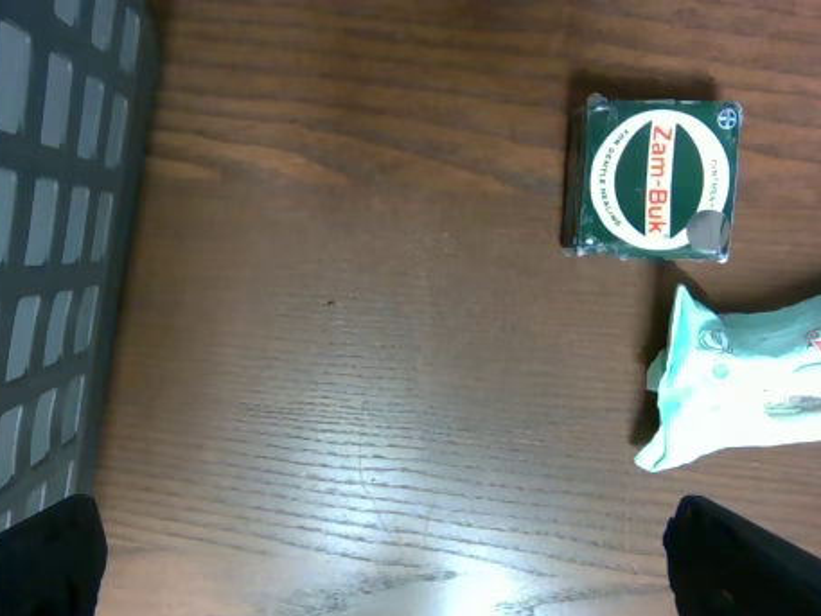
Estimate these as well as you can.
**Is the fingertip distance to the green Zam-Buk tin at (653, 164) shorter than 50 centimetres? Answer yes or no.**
Yes

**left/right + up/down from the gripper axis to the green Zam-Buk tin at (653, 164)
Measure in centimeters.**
right 11.0 / up 2.8

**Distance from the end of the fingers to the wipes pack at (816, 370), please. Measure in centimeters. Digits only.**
21.5

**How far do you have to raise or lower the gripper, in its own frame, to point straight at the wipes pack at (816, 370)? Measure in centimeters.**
down 4.3

